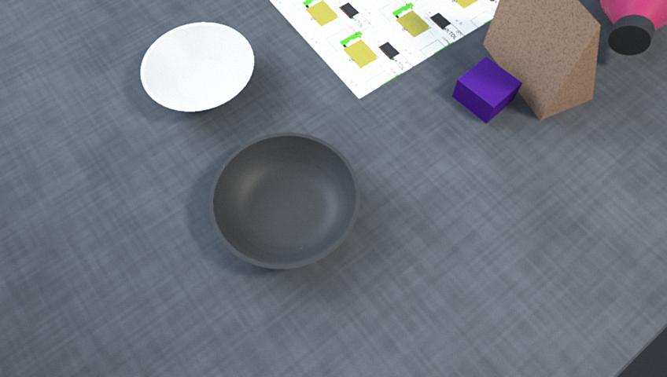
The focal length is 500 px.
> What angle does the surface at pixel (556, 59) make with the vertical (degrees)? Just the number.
0
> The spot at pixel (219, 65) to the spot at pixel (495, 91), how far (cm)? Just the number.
23
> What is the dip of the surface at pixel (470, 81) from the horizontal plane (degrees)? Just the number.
0
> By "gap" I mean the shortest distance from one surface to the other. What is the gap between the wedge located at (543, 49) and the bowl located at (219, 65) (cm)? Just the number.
20
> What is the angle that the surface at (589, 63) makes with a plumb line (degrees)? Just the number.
0
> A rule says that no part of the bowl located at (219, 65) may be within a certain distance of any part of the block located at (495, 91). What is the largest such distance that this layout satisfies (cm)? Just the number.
16
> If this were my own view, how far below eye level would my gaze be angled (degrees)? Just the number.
64
